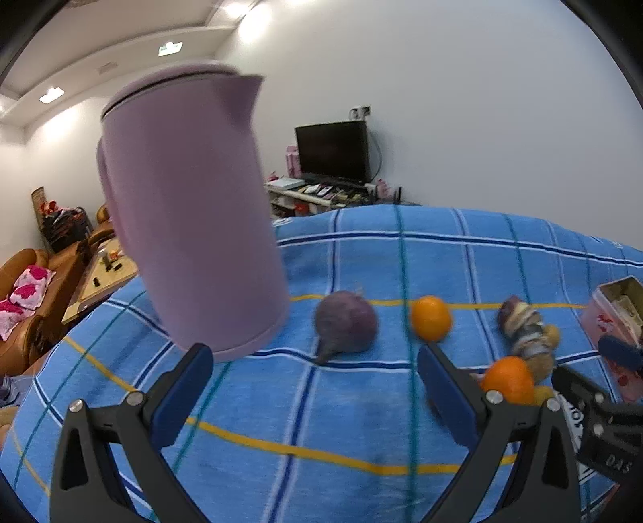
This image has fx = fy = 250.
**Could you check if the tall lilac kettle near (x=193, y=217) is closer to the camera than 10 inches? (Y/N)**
Y

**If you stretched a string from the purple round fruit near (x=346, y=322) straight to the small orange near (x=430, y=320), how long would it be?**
roughly 2.9 inches

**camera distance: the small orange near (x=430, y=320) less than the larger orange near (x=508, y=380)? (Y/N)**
N

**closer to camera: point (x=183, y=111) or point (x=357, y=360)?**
point (x=183, y=111)

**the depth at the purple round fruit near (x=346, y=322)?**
roughly 6.7 inches

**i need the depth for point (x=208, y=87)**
roughly 4.2 inches

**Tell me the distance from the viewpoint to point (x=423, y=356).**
roughly 4.0 inches

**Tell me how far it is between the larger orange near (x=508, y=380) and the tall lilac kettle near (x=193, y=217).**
roughly 8.9 inches

